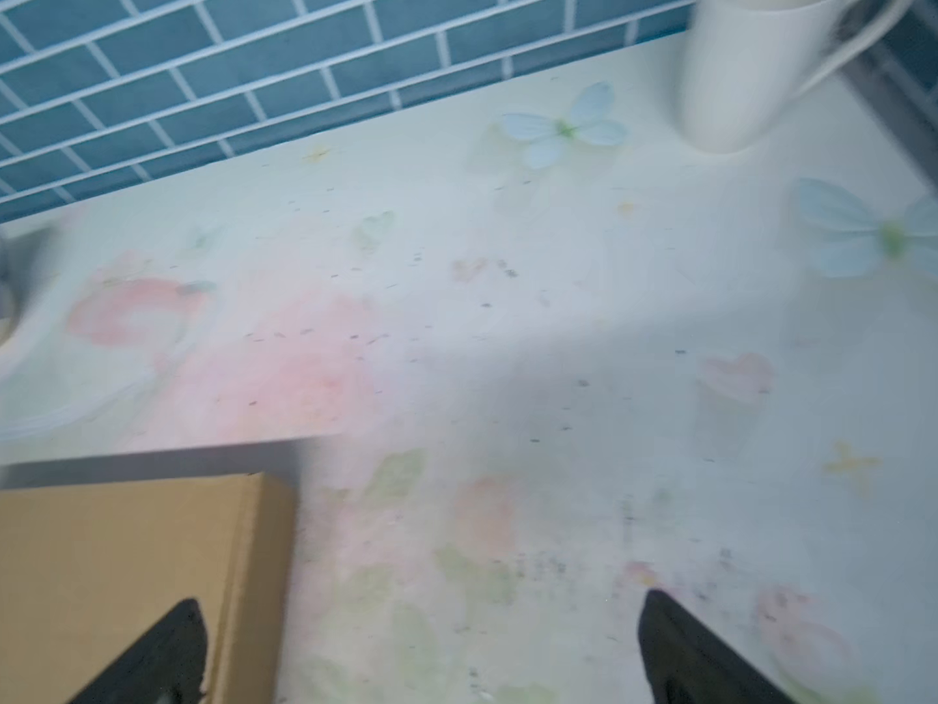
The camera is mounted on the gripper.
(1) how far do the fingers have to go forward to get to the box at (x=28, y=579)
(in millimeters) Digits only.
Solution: 120
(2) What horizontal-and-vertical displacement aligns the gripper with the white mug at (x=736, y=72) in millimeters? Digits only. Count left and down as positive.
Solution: -226, -120
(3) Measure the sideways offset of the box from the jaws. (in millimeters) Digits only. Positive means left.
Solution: 236
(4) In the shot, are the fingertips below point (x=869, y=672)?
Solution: no
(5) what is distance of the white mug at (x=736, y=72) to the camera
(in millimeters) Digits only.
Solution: 308
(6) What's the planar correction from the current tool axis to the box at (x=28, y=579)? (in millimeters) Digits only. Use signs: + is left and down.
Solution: 236, 143
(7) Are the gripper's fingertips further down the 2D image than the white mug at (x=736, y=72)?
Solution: yes
